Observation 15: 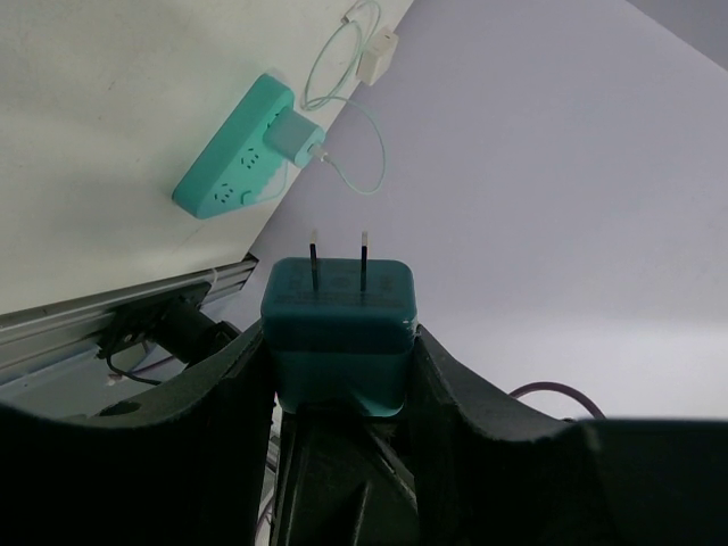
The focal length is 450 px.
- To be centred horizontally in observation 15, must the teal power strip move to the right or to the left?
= right
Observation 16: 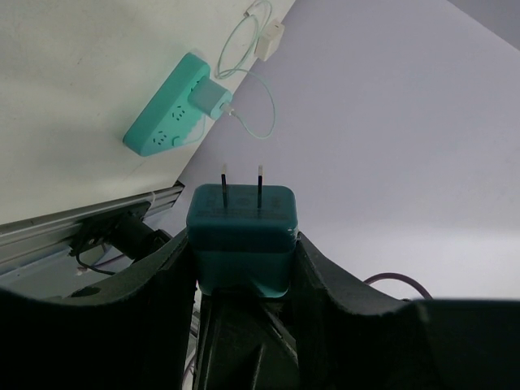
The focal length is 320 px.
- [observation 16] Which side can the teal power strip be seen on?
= left
